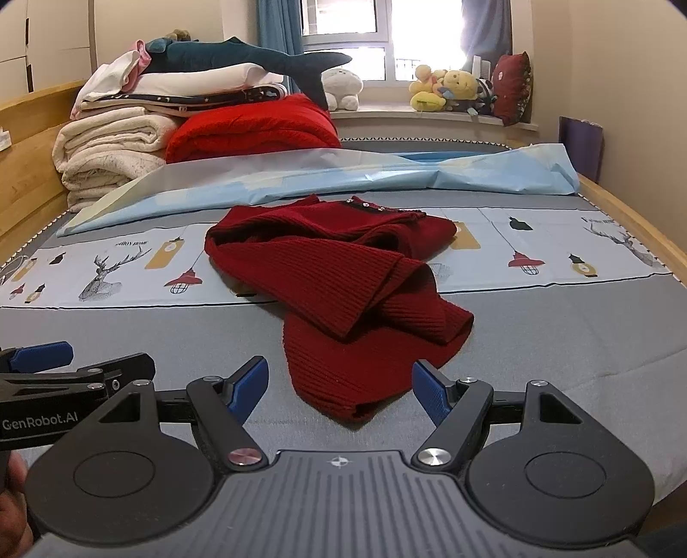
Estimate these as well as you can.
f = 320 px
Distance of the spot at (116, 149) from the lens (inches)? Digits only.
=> 33.8
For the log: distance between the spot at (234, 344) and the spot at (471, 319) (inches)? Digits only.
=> 12.0
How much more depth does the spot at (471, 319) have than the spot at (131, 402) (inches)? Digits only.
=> 12.3
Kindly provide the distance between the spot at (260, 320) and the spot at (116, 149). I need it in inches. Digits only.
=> 38.6
